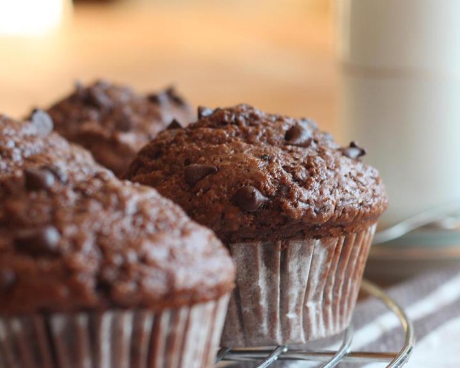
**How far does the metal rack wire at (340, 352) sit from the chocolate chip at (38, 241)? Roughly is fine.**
Roughly 11 cm.

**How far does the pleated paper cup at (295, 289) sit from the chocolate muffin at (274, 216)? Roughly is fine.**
Roughly 3 cm.

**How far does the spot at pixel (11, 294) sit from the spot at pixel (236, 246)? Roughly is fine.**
Roughly 8 cm.

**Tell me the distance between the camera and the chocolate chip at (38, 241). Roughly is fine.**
Roughly 24 cm.

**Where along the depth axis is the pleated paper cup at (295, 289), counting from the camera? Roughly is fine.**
Roughly 31 cm.

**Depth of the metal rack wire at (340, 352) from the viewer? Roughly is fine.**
Roughly 31 cm.

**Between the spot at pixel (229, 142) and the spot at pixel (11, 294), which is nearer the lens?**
The spot at pixel (11, 294).

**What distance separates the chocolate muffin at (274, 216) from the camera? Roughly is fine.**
Roughly 29 cm.

